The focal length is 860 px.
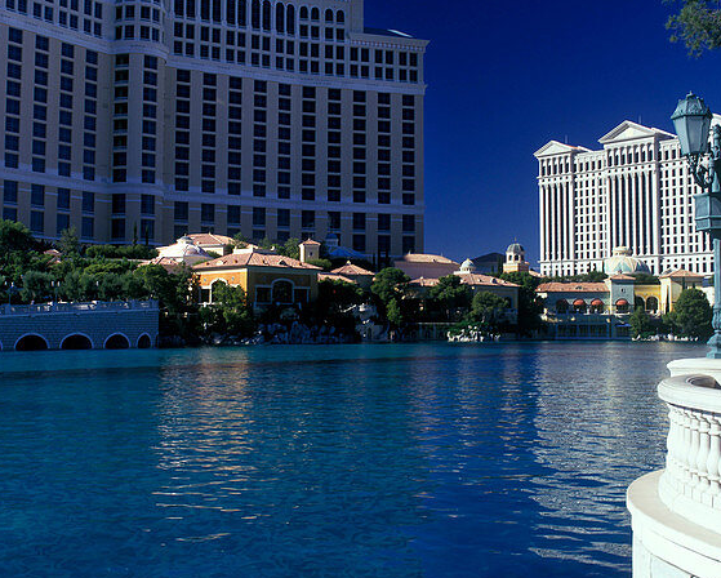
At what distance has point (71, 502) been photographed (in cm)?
1070

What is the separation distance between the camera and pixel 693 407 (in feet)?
17.0

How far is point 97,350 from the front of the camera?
55779 mm

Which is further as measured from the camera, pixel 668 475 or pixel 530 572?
pixel 530 572

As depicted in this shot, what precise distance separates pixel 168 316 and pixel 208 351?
7891mm

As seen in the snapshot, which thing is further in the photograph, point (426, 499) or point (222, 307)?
point (222, 307)

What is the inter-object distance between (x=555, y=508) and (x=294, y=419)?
10.2 metres

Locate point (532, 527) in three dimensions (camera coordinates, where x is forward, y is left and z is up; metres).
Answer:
(9.83, -1.91, -2.67)

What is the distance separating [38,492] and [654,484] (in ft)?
27.0

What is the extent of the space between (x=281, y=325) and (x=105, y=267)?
48.0 ft

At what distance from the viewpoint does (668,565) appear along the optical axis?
499 cm

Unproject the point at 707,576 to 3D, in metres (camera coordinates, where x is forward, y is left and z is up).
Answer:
(4.57, -1.78, -1.48)

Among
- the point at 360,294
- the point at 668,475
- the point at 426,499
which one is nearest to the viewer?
the point at 668,475

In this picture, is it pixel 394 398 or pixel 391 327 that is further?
pixel 391 327

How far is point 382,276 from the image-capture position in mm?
78298

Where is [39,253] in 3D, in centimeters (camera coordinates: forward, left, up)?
(6627, 2523, 278)

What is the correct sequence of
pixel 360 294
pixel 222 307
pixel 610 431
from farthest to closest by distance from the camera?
pixel 360 294 > pixel 222 307 > pixel 610 431

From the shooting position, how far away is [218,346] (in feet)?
209

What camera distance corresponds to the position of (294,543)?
352 inches

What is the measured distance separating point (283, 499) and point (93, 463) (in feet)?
13.6

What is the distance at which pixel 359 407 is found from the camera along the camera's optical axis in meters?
23.2

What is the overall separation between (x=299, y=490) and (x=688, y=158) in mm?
6433

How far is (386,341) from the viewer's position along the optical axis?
76.9m
